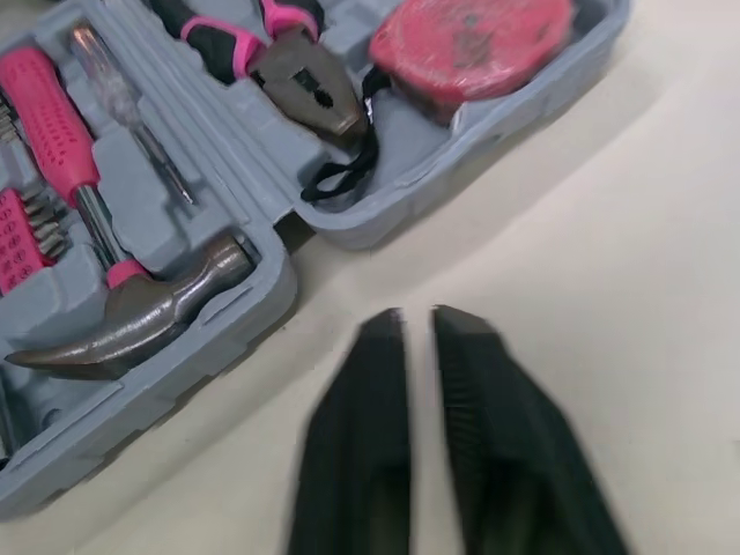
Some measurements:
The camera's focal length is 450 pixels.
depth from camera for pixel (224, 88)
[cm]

The camera is 16.9 cm from pixel (224, 88).

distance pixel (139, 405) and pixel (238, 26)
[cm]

It comes to 15.7 cm.

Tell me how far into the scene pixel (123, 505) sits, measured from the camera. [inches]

About 4.9 in.

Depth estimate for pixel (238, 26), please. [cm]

Pixel (238, 26) sits about 19.1 cm away.

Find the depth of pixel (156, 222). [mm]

Approximately 145 mm.

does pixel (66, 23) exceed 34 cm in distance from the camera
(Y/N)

N

